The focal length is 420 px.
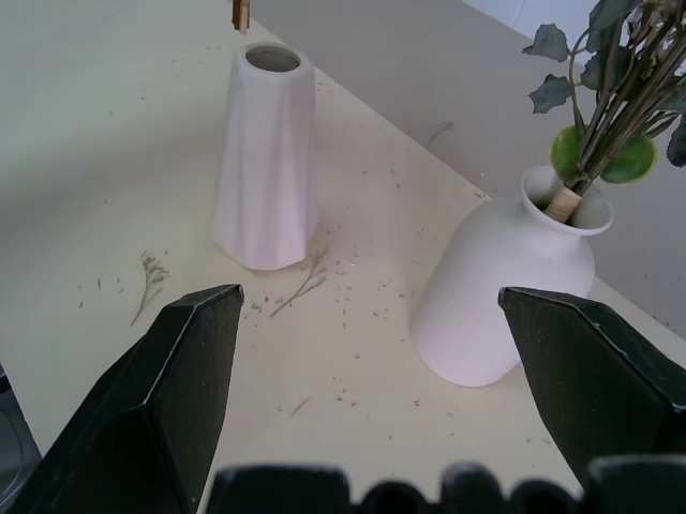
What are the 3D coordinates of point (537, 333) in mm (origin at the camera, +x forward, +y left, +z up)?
(90, -43, -17)

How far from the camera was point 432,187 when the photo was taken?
424mm

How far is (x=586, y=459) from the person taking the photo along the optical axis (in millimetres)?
73

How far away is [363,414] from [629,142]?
20.5 centimetres

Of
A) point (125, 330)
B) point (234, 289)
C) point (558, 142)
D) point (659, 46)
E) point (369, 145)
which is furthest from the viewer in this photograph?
point (369, 145)

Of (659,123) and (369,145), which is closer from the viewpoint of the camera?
(659,123)

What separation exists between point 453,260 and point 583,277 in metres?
0.067

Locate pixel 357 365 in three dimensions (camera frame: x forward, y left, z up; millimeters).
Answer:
(286, -13, -74)

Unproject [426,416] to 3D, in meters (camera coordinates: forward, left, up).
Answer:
(0.272, -0.057, -0.103)

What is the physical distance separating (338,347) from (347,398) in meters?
0.037

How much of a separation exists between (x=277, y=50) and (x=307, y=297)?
165 mm

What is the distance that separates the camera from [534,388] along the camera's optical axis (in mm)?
91

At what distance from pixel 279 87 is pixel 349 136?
0.794 feet

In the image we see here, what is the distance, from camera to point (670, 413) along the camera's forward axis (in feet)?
0.195

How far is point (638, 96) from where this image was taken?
18.2 cm

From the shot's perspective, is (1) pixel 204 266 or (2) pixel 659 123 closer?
(2) pixel 659 123

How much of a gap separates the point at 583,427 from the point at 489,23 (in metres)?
0.804

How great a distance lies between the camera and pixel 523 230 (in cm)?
20.8

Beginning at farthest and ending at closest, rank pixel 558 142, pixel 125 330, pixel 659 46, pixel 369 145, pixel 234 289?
pixel 369 145 → pixel 125 330 → pixel 558 142 → pixel 659 46 → pixel 234 289

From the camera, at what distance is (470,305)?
23.9cm

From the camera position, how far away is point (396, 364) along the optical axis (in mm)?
292

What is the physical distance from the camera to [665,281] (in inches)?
15.46

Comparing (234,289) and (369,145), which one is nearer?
(234,289)
